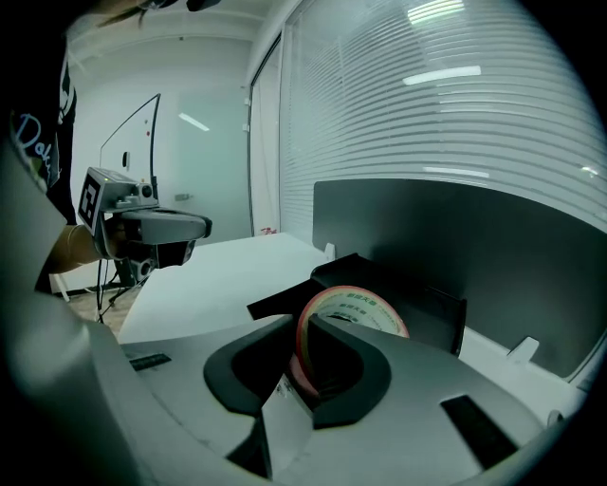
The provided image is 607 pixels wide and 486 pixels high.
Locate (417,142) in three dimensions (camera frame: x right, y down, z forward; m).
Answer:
(0.241, -0.208, 0.218)

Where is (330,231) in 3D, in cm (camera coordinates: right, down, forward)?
(8.5, -3.2, 44.4)

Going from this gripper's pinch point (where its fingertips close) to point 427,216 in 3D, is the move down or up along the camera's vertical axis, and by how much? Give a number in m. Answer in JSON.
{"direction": "up", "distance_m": 0.097}

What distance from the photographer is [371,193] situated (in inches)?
11.78

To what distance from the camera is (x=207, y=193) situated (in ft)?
4.455

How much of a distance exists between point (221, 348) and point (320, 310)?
8.2cm

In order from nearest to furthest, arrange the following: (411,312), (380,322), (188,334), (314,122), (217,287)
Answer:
(380,322) → (411,312) → (188,334) → (217,287) → (314,122)

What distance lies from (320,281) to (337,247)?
0.678 ft

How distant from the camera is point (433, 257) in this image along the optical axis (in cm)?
20.7

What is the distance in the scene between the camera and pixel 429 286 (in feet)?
0.710

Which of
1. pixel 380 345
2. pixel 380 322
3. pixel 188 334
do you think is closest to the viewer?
pixel 380 345

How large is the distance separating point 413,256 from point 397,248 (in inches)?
1.42

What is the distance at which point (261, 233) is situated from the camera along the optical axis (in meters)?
1.735

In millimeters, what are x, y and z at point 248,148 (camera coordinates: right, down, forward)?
(-618, -1033, 1372)

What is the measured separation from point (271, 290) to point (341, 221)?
0.261m

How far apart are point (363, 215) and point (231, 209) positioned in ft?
5.123

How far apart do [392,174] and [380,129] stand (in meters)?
0.122

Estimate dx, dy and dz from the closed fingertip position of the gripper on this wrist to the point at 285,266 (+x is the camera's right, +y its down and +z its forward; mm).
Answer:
(-50, 23, 322)

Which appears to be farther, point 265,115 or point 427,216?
point 265,115

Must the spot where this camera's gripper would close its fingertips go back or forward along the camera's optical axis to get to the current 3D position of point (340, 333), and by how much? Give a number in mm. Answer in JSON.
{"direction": "back", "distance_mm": 32}

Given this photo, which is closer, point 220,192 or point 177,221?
point 177,221

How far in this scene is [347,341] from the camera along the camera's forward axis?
0.215 feet

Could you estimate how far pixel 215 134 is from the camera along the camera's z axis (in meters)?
1.192

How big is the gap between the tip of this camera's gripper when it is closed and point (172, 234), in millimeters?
144

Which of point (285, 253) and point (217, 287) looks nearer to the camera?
point (217, 287)

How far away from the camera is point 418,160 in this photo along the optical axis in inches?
9.00

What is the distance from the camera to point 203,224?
14.0 centimetres
